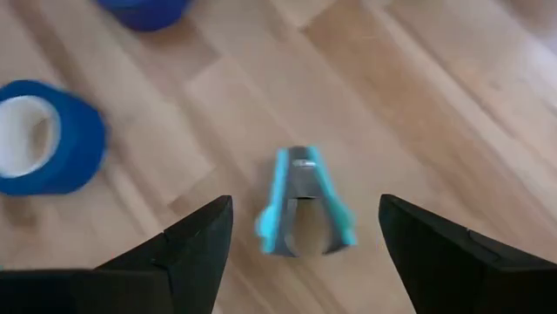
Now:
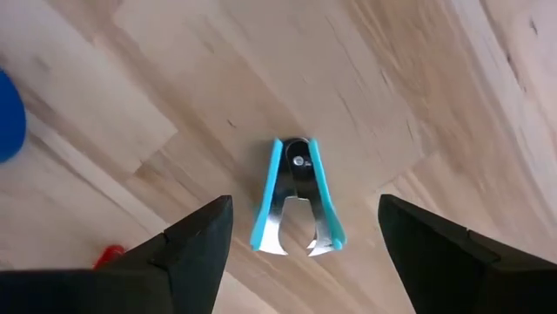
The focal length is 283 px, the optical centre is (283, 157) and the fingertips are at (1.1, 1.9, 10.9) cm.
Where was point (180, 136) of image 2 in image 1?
[213, 172]
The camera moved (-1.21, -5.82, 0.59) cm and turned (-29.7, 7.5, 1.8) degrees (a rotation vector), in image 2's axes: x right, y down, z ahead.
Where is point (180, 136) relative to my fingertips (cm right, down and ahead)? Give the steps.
Match in image 1: (213, 172)
Lens distortion: small
Corrected for the turn = (213, 172) rotated by (29.7, -7.5, -1.8) degrees = (158, 15)
Disparity in y = 15 - 136 = -121 px
Pixels from centre = 15 - 157 = -142 px
Depth = (focal length * move down - pixels from centre * move ahead) / disparity = (283 * (-5.82) - (-142) * 0.59) / (-121) = (-1647.06 - (-83.78)) / (-121) = -1563.28 / (-121) = 12.9 cm
Right of the camera = (x - centre x) * depth / focal length = (180 - 283) * 12.9 / 283 = -4.7 cm
Down from the camera = (y - centre y) * depth / focal length = (136 - 157) * 12.9 / 283 = -1.0 cm
Offset = (right, down, depth) - fingertips = (-4.7, -1.0, 12.9) - (1.1, 1.9, 10.9) = (-5.8, -2.9, 2.0) cm
Would closing now pinch that exact spot? no
